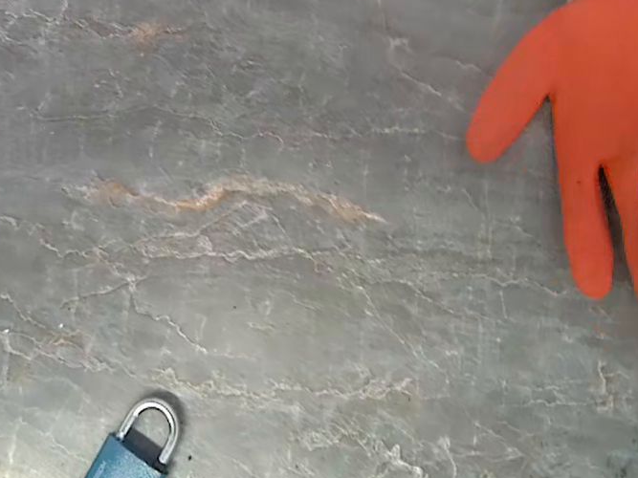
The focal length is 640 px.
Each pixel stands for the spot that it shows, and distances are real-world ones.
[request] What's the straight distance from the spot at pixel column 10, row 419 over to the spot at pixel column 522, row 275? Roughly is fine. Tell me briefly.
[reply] About 295 millimeters, straight-line.
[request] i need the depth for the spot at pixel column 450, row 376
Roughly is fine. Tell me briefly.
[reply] 363 millimeters or so.
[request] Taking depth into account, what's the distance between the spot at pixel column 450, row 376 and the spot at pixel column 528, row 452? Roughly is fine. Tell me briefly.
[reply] Approximately 49 millimeters.
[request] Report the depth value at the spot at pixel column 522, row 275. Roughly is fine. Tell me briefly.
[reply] About 369 millimeters.
